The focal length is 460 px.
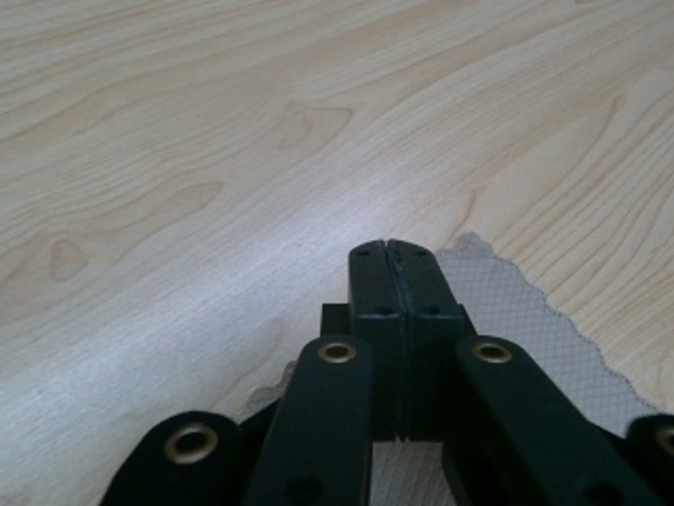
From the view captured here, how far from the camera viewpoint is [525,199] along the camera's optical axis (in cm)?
19.4

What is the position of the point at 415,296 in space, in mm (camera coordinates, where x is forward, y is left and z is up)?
(92, -16, -9)

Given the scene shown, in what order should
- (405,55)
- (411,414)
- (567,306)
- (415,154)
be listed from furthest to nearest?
(405,55)
(415,154)
(567,306)
(411,414)

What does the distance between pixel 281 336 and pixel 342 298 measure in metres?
0.025

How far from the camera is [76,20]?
19.9 centimetres

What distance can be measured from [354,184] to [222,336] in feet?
0.258

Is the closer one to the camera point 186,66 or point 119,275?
point 119,275

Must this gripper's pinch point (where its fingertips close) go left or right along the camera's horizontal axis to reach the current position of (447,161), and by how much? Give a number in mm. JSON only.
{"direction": "right", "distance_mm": 37}

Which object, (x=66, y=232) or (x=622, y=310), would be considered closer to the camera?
(x=66, y=232)

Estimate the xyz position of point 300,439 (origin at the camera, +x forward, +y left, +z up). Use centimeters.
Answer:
(5.7, 0.5, -2.3)

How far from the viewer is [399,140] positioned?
0.649ft

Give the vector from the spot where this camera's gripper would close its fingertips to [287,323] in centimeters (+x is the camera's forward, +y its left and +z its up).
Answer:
(4.1, 2.7, -1.6)

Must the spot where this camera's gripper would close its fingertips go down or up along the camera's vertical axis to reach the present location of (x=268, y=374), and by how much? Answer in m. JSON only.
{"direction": "down", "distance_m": 0.031}

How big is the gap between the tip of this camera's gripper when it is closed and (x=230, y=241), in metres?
0.071

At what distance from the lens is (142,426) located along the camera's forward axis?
0.134 metres

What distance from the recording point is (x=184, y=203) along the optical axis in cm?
16.8

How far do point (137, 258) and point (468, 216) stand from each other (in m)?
0.126

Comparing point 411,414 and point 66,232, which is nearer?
point 411,414

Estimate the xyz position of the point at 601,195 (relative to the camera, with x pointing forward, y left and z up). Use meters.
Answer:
(0.202, -0.118, 0.026)

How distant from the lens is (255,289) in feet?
0.518

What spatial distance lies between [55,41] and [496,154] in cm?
19.5

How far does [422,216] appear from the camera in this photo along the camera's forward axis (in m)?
0.182

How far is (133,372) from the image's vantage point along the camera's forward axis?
14.0 centimetres

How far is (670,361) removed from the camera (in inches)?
6.73

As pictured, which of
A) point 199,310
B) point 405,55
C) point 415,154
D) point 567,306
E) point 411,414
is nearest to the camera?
point 411,414

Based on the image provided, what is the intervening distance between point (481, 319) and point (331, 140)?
0.094 meters
